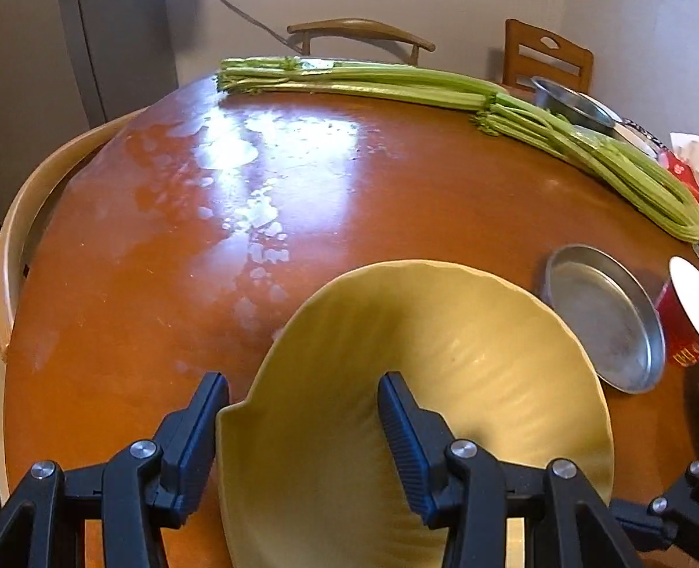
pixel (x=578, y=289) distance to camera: 25.9 cm.
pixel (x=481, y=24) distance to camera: 103.8 cm.
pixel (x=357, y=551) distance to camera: 10.4 cm.
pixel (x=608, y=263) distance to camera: 26.4 cm.
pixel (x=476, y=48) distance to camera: 111.9 cm.
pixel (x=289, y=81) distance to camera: 41.6 cm.
